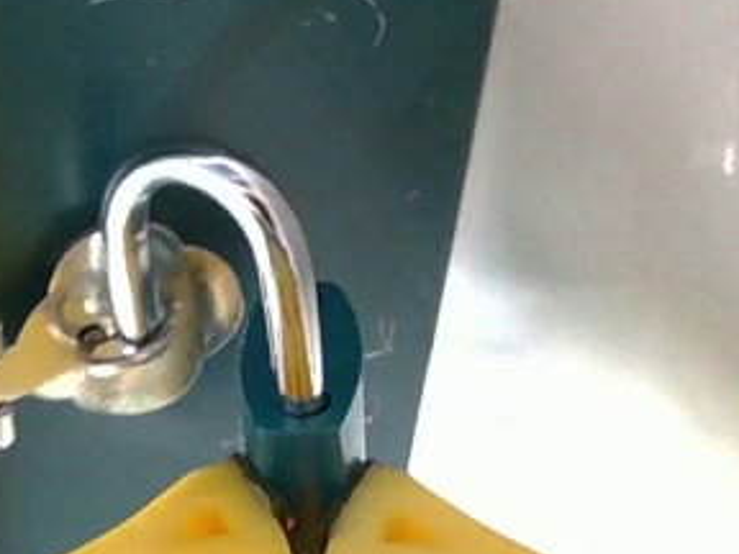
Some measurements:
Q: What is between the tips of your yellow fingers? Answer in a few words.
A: the body of a padlock
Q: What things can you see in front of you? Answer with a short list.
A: padlock, metal latch, dark panel, yellow gripper fingers
Q: What distance separates the spot at <594, 296> from the camera? (Unit: millimeters) Tell me briefly.
A: Maybe 105 mm.
Q: From the camera, how far is the spot at <391, 216>? (Unit: millimeters) Tell me briefly.
A: Approximately 115 mm.
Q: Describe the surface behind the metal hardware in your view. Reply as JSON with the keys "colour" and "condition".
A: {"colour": "dark blue-green", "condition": "scratched"}
